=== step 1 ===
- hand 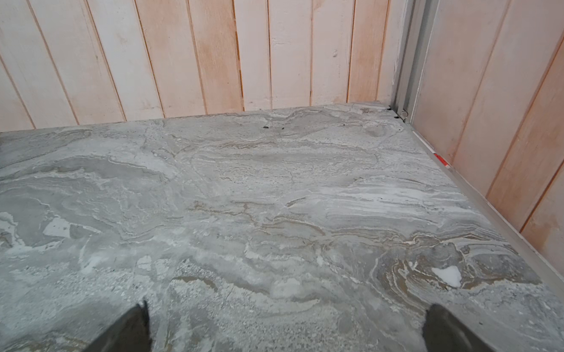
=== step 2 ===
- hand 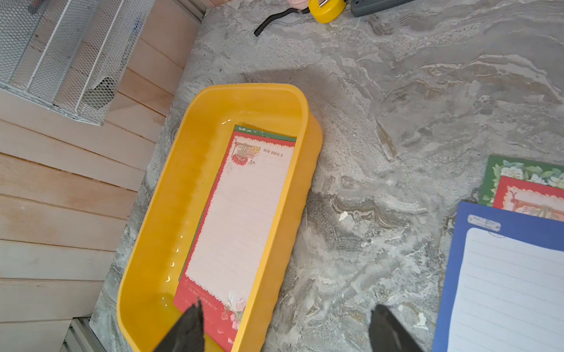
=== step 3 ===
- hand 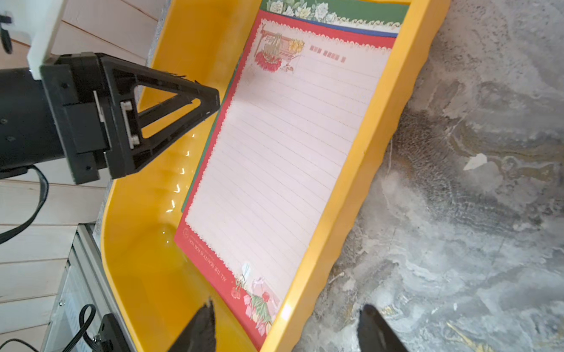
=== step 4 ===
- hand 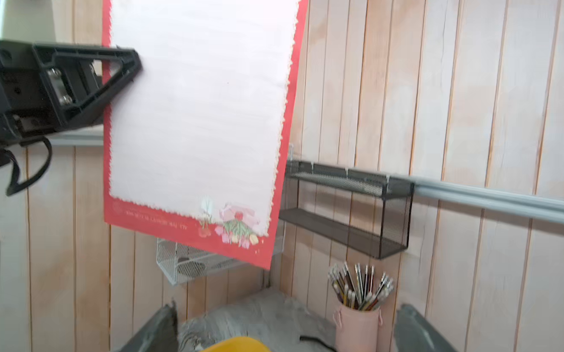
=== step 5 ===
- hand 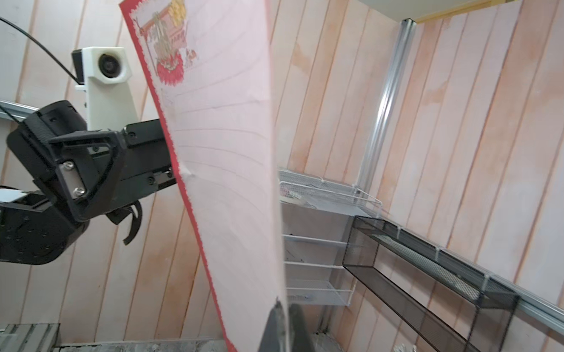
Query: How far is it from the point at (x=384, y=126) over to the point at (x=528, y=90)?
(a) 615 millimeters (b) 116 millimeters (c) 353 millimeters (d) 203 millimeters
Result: c
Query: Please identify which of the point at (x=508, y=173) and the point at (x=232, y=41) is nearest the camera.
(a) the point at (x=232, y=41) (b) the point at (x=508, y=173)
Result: a
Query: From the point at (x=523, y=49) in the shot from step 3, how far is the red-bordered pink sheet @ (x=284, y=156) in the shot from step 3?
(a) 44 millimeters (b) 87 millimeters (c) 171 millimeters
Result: c
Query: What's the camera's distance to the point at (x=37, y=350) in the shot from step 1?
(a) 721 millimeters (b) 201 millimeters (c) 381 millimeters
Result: b
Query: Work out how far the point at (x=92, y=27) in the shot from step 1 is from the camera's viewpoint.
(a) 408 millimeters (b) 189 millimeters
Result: a
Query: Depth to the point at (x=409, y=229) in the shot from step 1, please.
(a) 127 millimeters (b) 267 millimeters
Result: b
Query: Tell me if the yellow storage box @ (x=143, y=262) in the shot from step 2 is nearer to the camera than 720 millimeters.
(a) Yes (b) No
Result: a
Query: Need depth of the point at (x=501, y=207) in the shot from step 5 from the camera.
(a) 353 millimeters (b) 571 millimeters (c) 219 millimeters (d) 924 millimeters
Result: b
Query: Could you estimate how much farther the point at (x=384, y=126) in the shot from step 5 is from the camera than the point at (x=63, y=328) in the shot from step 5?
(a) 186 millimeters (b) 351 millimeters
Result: a
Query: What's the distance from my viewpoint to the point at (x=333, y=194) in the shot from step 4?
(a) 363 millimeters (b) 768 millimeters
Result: b
